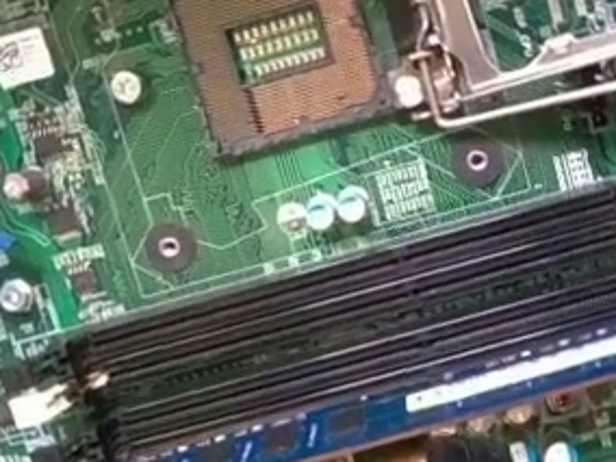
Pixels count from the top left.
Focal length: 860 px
is point (222,395) more distant from the lens than point (556,40)
True or false?
true

what is distance of point (588,144) to the camera
Tell me briefly.
Around 19.2 cm.

Can you tell how far the ram at (428,404) is from the camera? Tell me briefly.
Its depth is about 18.0 cm.

If I'm looking through this camera, how far away is point (361,198)? Tell me briefly.
The camera is 19.5 cm from point (361,198).

What's the distance between point (554,152) and the ram at (428,404)? Tell me briefly.
Close to 6.4 cm.

Judging from the image, how far is point (222,395) from point (539,458)? Tell me briefly.
It's about 7.7 cm.

At what distance from the camera does point (554,152) appear? Tell me briefly.
19.3 cm, roughly.

Work out how far point (556,40) is from point (588,144). Tell me briefly.
Close to 2.9 cm.

